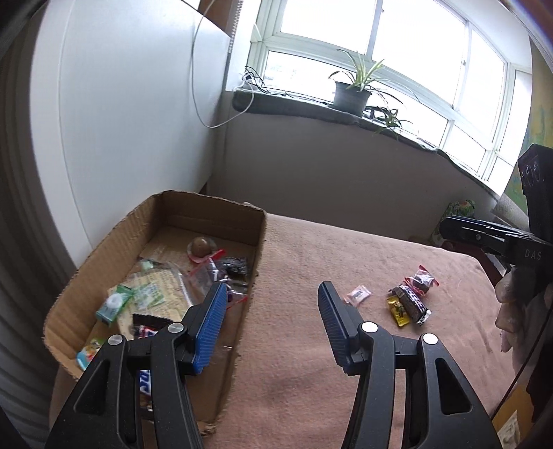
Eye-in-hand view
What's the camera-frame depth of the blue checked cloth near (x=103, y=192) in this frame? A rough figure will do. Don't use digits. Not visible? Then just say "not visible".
not visible
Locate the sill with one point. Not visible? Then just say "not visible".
(x=294, y=107)
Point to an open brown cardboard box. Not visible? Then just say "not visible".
(x=203, y=212)
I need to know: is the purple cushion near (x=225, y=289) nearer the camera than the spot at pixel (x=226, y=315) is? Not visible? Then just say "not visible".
not visible
